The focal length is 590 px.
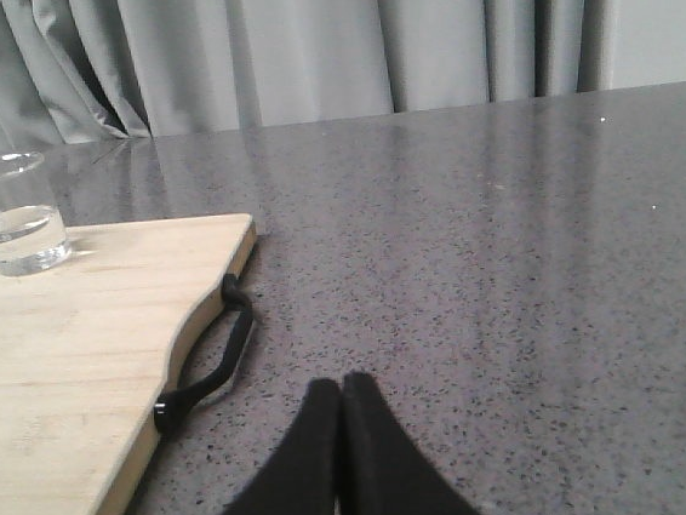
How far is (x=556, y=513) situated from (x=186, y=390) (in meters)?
0.139

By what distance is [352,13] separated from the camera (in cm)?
65.1

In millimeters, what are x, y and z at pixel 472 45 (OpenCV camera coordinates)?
(143, -235, 659)

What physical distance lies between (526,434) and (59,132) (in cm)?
70.4

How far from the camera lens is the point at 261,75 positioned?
70.3 cm

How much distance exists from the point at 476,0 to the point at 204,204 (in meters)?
0.379

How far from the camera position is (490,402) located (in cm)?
23.1

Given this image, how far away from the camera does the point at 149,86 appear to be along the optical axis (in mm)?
690

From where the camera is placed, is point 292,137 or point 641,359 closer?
point 641,359

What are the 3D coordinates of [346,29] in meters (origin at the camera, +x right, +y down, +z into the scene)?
(0.003, -0.251, 0.658)

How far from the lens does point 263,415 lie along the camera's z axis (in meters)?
0.238

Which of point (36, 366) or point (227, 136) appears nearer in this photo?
point (36, 366)

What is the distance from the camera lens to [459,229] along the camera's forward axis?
14.95 inches

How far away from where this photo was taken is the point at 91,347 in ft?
0.875

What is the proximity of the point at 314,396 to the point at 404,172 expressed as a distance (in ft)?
1.333

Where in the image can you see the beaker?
(15, 213)

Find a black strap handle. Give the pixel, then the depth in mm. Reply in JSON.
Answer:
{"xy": [236, 341], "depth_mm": 267}

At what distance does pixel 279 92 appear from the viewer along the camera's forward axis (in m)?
0.706

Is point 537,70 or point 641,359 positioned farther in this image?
point 537,70
